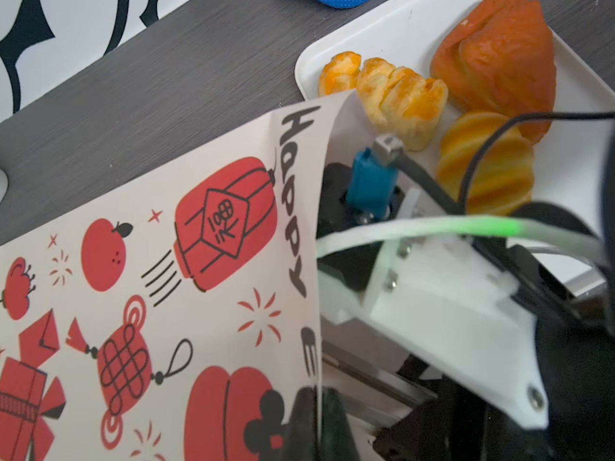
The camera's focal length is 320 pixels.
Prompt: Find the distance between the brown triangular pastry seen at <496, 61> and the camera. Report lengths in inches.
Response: 9.9 in.

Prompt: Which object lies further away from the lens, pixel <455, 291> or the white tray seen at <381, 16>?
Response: The white tray seen at <381, 16>.

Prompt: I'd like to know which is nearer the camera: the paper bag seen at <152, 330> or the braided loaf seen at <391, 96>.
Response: The paper bag.

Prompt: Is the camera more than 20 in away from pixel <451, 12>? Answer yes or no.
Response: No.

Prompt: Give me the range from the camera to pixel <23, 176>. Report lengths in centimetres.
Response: 39.2 cm.

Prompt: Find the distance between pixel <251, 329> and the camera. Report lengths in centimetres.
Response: 13.0 cm.

